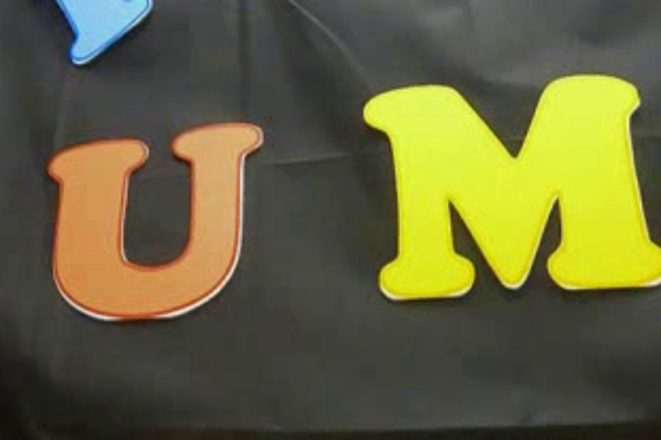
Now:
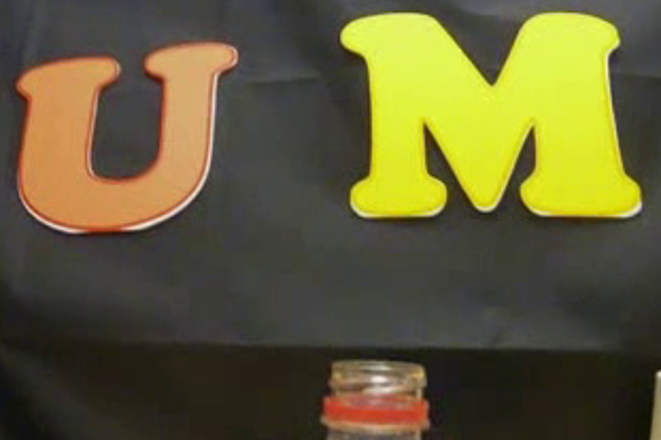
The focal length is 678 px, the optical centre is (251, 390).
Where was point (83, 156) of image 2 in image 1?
[116, 242]
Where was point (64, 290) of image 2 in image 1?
[102, 377]
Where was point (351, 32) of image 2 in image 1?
[374, 108]
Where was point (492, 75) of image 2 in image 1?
[514, 146]
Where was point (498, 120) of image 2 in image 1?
[522, 193]
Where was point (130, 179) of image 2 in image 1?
[163, 265]
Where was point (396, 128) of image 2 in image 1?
[422, 207]
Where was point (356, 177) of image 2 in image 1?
[384, 259]
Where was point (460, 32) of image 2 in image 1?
[480, 103]
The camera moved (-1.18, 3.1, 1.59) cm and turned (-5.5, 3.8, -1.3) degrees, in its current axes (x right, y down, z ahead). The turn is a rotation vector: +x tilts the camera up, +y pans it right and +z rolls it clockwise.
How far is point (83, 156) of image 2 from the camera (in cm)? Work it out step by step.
In image 1: (116, 242)
Lens distortion: too large to triangulate
Depth by eye ≈ 78.5 cm
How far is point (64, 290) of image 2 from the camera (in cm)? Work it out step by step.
In image 1: (102, 377)
Lens distortion: too large to triangulate
Depth by eye ≈ 79.1 cm
